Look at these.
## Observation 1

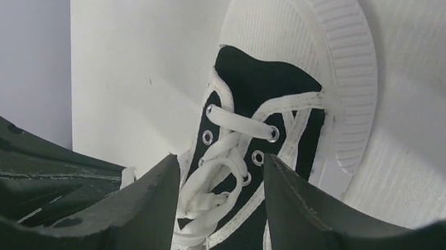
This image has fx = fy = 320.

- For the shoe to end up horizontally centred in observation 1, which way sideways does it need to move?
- Left.
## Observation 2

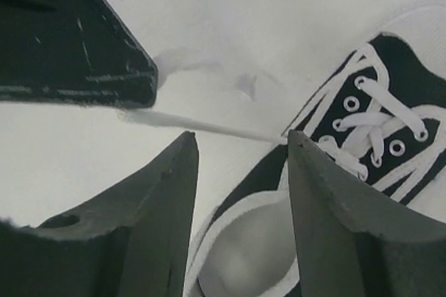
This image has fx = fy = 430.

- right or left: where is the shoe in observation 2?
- Right.
